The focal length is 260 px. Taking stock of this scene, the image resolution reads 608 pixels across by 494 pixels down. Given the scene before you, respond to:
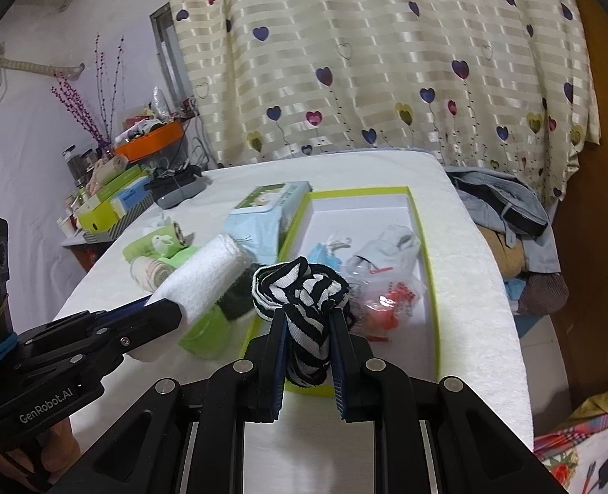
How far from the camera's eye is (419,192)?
1.263 feet

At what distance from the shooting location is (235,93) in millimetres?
680

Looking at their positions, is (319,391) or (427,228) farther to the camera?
(427,228)

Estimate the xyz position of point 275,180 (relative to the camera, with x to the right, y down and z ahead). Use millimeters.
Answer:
(-61, -145, 547)

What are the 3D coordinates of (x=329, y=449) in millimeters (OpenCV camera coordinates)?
(19, 147, 143)

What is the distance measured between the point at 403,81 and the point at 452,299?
65.7 centimetres

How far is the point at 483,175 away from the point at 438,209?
1.287 ft

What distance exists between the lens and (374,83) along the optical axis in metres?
0.610

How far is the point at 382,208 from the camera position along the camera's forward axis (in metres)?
0.362

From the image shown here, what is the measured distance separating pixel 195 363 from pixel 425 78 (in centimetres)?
81.0

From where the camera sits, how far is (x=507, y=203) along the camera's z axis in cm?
46.2

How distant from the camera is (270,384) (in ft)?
0.235

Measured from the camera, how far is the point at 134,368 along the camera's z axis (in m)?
0.230

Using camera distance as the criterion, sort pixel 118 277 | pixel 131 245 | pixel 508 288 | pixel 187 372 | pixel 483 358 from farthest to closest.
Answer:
1. pixel 508 288
2. pixel 118 277
3. pixel 131 245
4. pixel 187 372
5. pixel 483 358

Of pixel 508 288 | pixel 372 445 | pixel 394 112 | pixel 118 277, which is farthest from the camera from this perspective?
pixel 394 112

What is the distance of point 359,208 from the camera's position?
37.3 centimetres

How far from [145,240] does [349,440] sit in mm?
400

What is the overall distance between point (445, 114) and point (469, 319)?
0.679 meters

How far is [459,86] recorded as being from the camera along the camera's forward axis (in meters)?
0.567

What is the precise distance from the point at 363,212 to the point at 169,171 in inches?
20.61

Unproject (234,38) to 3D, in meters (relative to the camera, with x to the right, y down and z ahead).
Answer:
(-0.212, -0.632, 0.565)

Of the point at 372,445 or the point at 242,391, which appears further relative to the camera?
the point at 372,445

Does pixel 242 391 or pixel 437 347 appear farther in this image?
pixel 437 347
